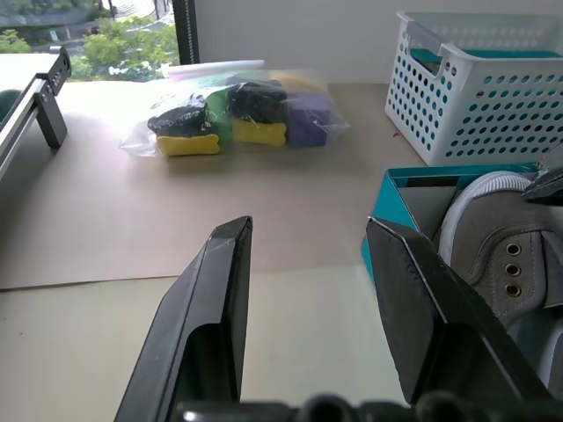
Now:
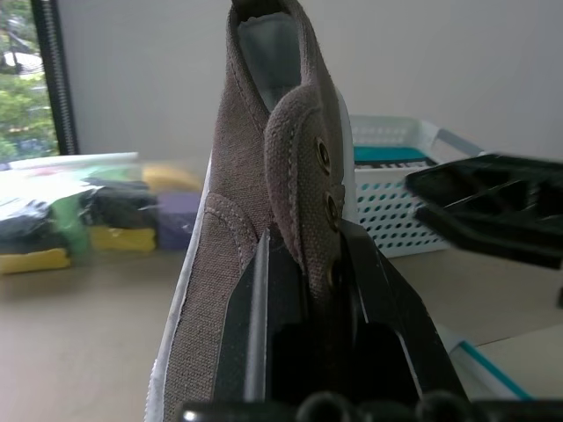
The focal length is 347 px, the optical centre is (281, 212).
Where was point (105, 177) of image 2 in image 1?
[244, 77]
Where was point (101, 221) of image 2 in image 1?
[246, 113]
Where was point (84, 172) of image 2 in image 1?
[223, 75]
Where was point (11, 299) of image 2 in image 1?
[180, 174]
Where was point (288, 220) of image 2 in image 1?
moved
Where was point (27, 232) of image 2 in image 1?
[192, 119]
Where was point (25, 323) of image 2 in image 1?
[195, 191]
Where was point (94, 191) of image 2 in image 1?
[241, 85]
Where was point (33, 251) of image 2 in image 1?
[193, 137]
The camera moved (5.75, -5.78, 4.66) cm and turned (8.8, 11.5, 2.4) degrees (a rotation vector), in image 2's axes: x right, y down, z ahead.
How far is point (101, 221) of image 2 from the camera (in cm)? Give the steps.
Match in image 1: (246, 113)
Lens distortion: small
Corrected for the turn = (246, 113) rotated by (-8.8, -11.5, -2.4) degrees = (172, 169)
Shift in x = 172 - 101 = 71 px
Pixels from centre = 172 - 281 = -109 px
Depth = (focal length × move right - pixels from centre × move ahead) / shift = (347 × 5.75 - (-109) × 4.66) / 71 = (1995.25 - (-507.94)) / 71 = 2503.19 / 71 = 35.3 cm
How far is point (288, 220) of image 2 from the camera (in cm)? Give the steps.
Match in image 1: it moved, so can't triangulate
Estimated depth ≈ 7.0 cm
